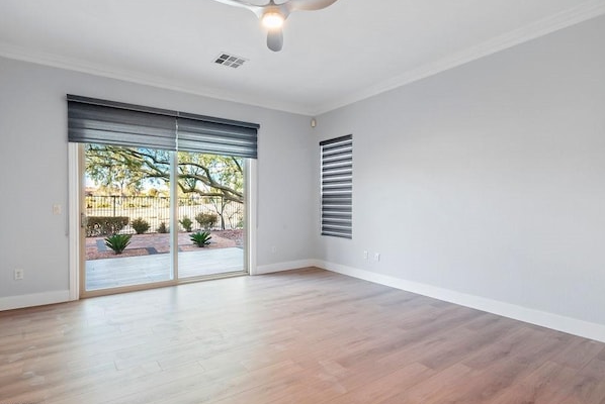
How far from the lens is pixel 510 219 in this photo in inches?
128

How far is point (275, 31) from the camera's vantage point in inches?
101

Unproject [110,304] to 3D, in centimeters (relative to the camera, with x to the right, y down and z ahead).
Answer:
(-223, 120, 375)

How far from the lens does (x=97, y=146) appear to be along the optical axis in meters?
4.18

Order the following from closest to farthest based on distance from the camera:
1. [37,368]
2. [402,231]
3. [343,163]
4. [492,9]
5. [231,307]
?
[37,368] < [492,9] < [231,307] < [402,231] < [343,163]

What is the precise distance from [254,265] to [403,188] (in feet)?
8.66

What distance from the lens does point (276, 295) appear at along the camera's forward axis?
408cm

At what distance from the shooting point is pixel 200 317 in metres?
3.31

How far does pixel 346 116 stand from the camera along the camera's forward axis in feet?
17.2

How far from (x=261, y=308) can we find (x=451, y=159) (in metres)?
2.83

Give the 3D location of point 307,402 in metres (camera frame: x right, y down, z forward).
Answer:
(0.03, 1.21, 1.92)

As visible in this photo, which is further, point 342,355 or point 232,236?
point 232,236

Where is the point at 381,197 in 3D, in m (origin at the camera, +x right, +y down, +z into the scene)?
(1.16, -0.07, 4.65)

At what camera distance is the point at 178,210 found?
468 cm

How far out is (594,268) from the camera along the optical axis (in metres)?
2.74

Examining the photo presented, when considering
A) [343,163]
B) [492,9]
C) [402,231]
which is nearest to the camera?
[492,9]

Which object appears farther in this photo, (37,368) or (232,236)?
(232,236)

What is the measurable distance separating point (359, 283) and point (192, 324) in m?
2.45

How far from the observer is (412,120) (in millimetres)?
4233

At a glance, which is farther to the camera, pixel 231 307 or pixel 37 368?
pixel 231 307

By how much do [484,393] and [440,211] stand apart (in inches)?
89.2

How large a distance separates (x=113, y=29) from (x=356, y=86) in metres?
3.06

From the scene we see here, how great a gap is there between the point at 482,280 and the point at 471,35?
8.51ft
